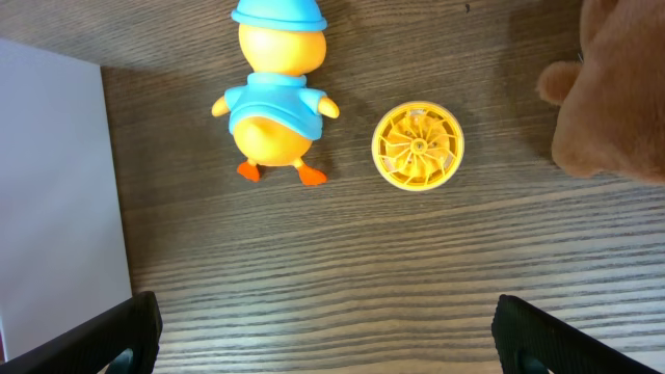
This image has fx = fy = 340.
If this photo were flipped left-to-right, on which side would the brown plush toy appear, right or left?
left
If a robot wrongly reported which side of the brown plush toy the yellow disc is on, what did it report, right or left?
right
From which side of the photo should a sideways-moving cover start so that the duck stays visible longer than the yellow disc, right or left?
right
